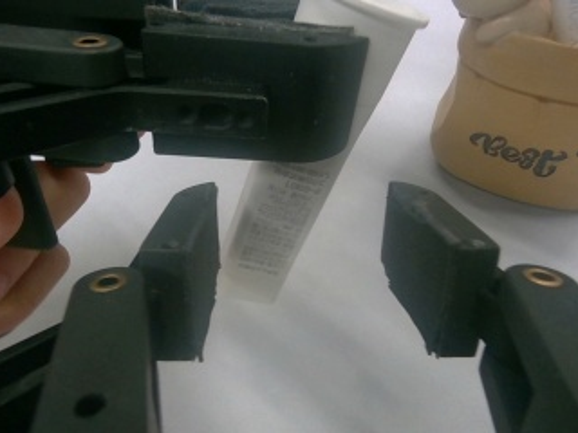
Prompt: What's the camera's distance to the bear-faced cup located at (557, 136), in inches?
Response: 5.5 inches

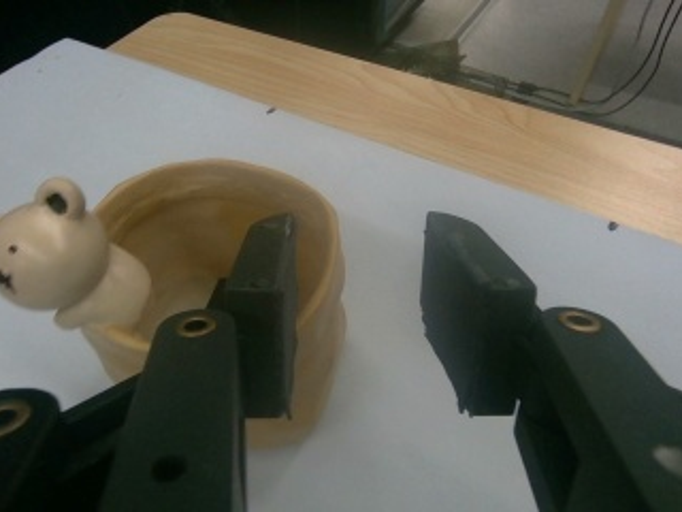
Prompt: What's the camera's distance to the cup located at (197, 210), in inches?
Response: 6.2 inches

